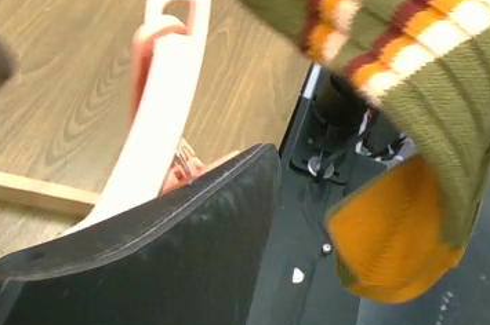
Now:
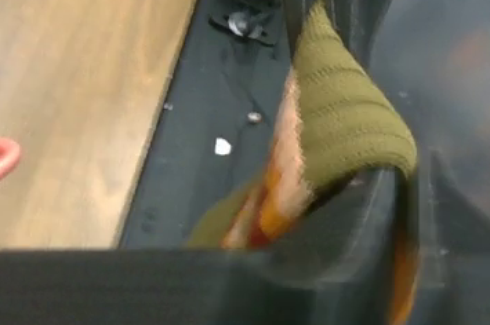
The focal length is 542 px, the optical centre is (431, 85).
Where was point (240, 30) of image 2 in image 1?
[316, 171]
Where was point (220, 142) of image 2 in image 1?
[296, 272]
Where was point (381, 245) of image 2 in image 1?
on the gripper
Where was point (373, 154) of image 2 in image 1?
moved
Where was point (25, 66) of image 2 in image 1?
hidden
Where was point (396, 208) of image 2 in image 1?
on the gripper
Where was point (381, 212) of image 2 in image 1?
on the gripper
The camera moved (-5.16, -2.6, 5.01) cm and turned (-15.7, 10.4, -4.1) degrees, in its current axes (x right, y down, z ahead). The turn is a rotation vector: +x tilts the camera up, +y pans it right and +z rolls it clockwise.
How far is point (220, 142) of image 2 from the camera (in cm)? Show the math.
Match in image 1: (296, 272)
Lens distortion: small
Without the rotation = (296, 272) rotated by (15.7, -10.4, 4.1) degrees = (187, 109)
Disparity in x = 187 - 220 = -33 px
Pixels from centre = 187 - 431 = -244 px
Depth = (focal length * move right - pixels from centre * move ahead) / disparity = (542 * (-5.16) - (-244) * 5.01) / (-33) = (-2796.72 - (-1222.44)) / (-33) = -1574.28 / (-33) = 47.7 cm
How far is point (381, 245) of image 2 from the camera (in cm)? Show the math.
Match in image 1: it moves with the camera, so can't triangulate
Depth: about 8.2 cm
